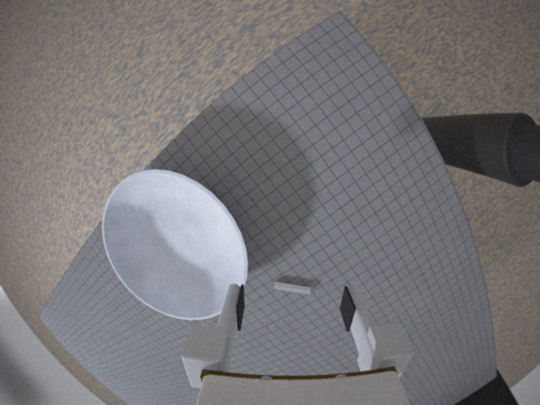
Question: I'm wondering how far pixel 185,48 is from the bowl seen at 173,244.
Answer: Approximately 47.2 inches.

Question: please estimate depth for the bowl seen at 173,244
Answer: Approximately 10.5 inches.

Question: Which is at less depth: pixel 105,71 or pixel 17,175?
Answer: Pixel 105,71.

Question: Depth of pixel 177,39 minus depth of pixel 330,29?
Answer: Approximately 33.5 inches.

